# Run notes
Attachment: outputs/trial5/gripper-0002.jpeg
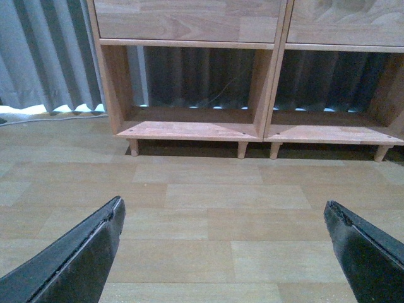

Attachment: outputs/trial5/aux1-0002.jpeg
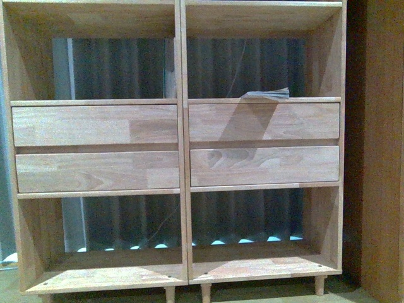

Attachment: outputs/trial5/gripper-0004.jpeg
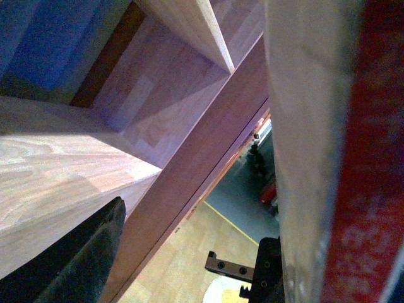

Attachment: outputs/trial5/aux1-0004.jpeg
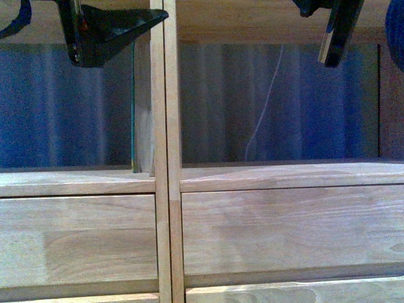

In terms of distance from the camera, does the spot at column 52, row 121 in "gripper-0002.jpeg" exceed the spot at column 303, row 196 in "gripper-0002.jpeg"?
yep
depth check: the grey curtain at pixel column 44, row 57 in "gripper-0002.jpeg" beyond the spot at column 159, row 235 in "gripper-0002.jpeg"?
yep
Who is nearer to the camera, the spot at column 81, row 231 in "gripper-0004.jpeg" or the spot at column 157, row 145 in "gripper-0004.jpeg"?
the spot at column 81, row 231 in "gripper-0004.jpeg"
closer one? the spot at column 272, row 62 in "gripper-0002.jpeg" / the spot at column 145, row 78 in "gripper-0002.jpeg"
the spot at column 272, row 62 in "gripper-0002.jpeg"
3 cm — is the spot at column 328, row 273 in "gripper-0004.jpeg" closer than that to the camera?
nope
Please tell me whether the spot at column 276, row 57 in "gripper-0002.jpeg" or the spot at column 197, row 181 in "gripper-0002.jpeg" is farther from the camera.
the spot at column 197, row 181 in "gripper-0002.jpeg"
